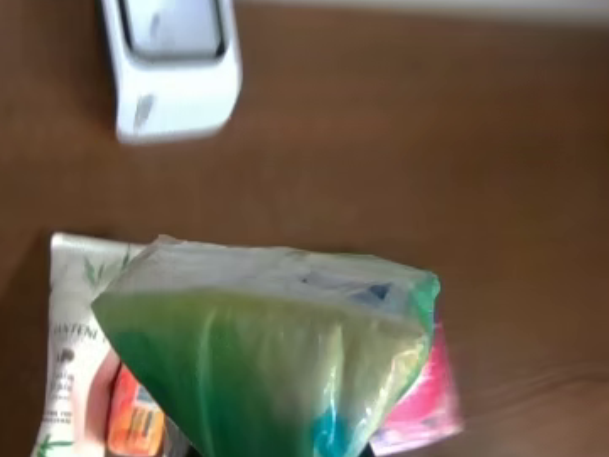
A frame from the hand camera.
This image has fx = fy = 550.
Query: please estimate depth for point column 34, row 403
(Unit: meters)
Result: 0.337m
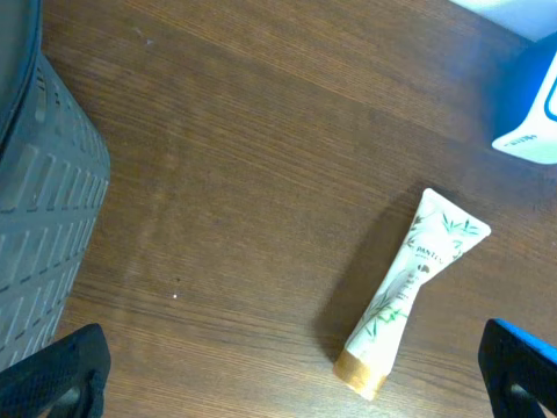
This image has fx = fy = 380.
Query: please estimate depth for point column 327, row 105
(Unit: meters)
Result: 0.392m
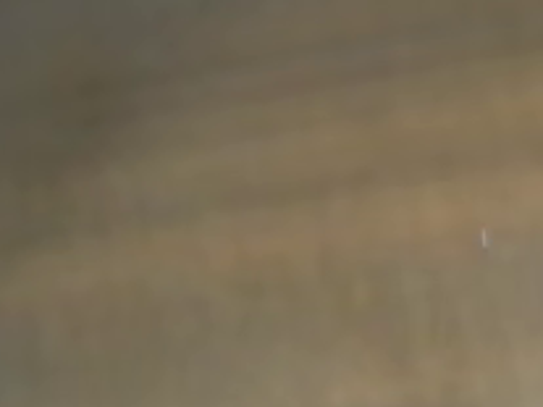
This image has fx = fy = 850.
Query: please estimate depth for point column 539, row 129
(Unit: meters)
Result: 0.483m
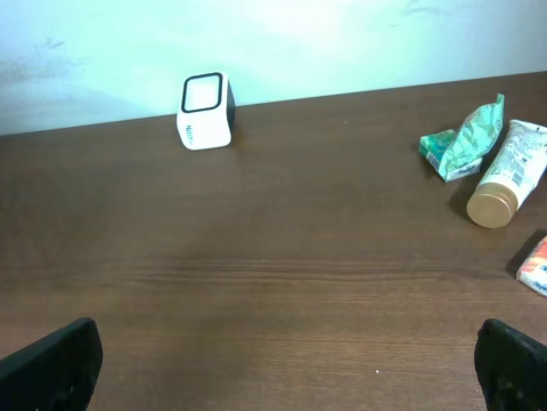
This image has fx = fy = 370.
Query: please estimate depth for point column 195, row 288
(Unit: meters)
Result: 0.460m
